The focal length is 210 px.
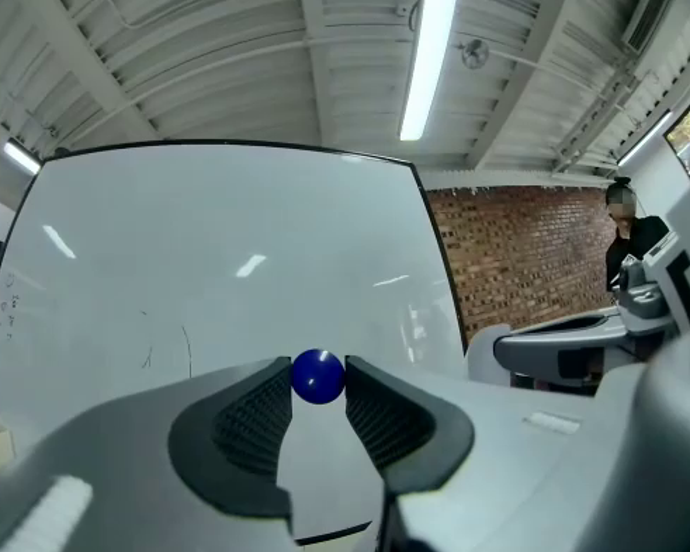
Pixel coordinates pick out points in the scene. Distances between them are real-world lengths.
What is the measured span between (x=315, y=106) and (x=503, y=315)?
2.527 meters

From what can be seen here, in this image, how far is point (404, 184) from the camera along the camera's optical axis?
58.2 centimetres

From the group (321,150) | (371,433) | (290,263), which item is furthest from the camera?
(321,150)

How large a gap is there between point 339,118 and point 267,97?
2.057ft

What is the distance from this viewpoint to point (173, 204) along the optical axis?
0.336m

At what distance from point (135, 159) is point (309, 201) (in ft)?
1.522

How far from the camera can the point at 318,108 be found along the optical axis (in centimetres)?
128.8

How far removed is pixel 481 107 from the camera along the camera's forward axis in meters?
1.483

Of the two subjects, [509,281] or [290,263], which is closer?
[290,263]

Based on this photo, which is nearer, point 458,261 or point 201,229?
point 201,229

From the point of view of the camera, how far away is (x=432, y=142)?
190.3 centimetres

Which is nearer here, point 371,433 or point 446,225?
point 371,433

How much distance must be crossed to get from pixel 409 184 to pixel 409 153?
1.844 meters

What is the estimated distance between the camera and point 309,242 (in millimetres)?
420

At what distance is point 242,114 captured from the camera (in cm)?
130.5

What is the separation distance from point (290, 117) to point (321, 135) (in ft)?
1.010

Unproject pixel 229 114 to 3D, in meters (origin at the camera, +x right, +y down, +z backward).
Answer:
(-0.909, -1.307, -1.269)

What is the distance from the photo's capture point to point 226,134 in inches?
56.73

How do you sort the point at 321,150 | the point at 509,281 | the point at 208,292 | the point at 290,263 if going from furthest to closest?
the point at 509,281 > the point at 321,150 > the point at 290,263 > the point at 208,292

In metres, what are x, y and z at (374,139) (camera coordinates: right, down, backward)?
(0.315, -1.304, -1.809)

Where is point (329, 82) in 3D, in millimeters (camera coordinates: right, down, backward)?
(-66, -1308, -1097)

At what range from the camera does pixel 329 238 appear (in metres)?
0.440

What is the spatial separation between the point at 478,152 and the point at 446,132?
497mm
